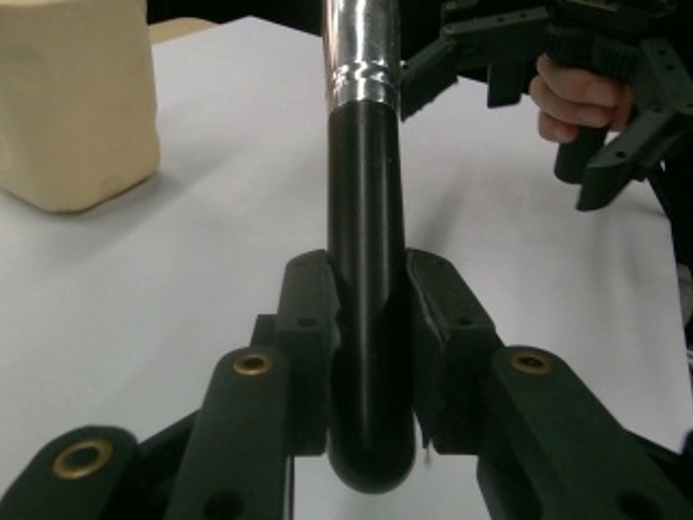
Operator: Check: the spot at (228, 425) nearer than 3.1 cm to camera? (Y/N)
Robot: N.
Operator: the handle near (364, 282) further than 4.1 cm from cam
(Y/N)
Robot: Y.
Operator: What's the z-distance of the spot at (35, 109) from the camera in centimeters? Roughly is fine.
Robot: The spot at (35, 109) sits about 20 cm away.
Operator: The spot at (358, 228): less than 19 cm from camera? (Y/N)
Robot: Y.
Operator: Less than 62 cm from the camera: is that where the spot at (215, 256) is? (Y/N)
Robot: Y.
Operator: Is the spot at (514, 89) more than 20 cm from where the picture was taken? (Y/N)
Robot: Y.
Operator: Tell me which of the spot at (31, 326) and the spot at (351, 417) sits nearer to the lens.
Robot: The spot at (351, 417) sits closer.
